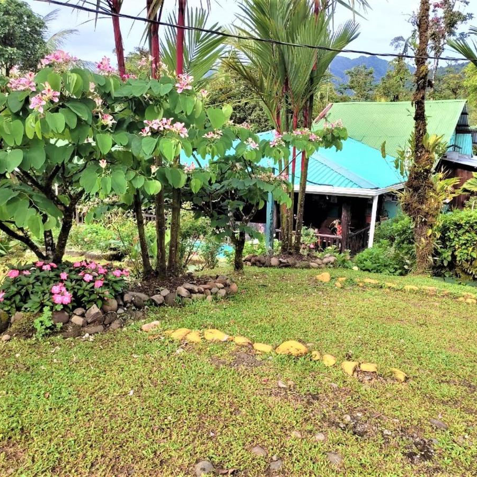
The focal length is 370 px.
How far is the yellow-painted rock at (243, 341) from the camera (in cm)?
296.9
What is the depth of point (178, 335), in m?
3.037
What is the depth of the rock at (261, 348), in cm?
289.1
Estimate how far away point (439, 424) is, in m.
2.150
